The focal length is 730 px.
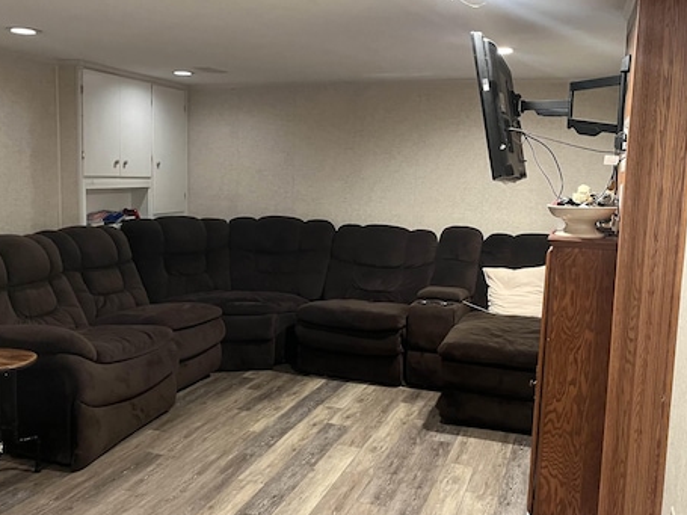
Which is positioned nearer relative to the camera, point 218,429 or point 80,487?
point 80,487

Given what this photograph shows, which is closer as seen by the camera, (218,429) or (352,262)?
(218,429)

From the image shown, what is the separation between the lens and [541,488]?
289 cm

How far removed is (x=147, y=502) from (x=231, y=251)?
307cm

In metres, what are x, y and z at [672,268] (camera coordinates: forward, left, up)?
(2.56, -1.12, -0.04)

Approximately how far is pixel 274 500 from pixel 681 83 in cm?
226

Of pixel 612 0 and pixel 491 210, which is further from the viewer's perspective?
pixel 491 210

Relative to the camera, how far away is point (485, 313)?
495 cm

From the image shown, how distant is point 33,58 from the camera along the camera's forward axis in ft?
15.4

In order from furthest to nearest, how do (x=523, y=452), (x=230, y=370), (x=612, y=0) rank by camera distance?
(x=230, y=370), (x=523, y=452), (x=612, y=0)

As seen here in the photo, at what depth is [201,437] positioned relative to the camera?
382 centimetres

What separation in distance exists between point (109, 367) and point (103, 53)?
2155mm

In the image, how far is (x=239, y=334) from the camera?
5.08m

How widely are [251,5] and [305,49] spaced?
1.16m

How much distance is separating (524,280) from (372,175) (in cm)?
164

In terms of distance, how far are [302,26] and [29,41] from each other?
1.68m

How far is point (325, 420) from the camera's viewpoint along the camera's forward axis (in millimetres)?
4177

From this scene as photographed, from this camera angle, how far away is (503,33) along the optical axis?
3.83m

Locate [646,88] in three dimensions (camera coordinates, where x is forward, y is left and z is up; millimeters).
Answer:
(2558, -1026, 573)

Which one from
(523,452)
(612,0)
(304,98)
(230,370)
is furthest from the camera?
(304,98)

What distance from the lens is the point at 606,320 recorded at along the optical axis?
2.78 meters

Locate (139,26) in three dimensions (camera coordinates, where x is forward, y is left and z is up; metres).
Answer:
(3.63, 1.03, 1.17)

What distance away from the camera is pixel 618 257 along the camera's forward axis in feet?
8.60
